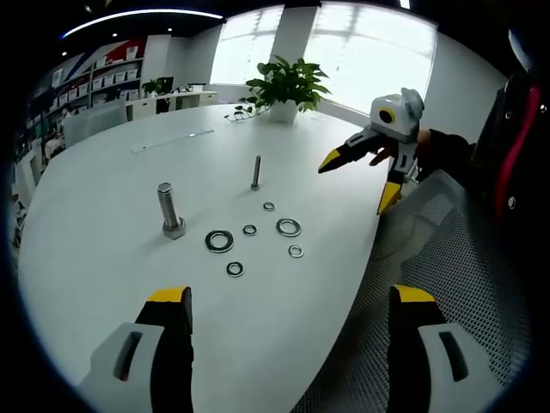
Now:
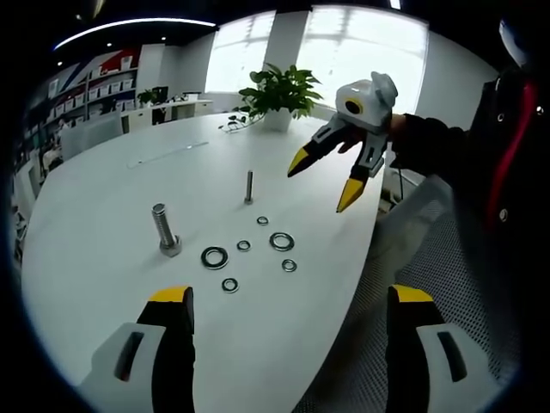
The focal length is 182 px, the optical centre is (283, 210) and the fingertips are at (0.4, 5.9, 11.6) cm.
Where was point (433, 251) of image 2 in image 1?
[440, 242]
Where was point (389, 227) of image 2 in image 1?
[395, 218]
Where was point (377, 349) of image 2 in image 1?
[382, 342]
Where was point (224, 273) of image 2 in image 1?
[229, 256]
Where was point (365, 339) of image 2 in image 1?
[369, 331]
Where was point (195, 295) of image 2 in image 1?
[194, 292]
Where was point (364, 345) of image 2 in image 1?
[369, 338]
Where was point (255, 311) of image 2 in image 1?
[260, 298]
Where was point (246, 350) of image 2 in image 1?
[249, 339]
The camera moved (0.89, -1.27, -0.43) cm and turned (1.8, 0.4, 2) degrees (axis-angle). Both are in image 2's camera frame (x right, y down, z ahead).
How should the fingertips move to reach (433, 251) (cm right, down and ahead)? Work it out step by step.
Same point in image 1: (440, 242)
Lens distortion: too large to triangulate
Depth by eye ≈ 15.8 cm
Right of the camera ≈ 17.9 cm
Down from the camera ≈ 5.0 cm
Offset = (right, down, depth) - fingertips = (17.9, 5.0, 15.8) - (0.4, 5.9, 11.6) = (17.5, -0.9, 4.2) cm
Is that point where the fingertips would close? no
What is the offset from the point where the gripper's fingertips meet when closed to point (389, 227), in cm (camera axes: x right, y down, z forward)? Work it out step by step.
Same point in image 1: (395, 218)
Lens distortion: too large to triangulate
Depth by eye ≈ 29.1 cm
Right of the camera ≈ 19.4 cm
Down from the camera ≈ 3.2 cm
Offset = (right, down, depth) - fingertips = (19.4, 3.2, 29.1) - (0.4, 5.9, 11.6) = (19.0, -2.7, 17.5) cm
Is that point where the fingertips would close? no
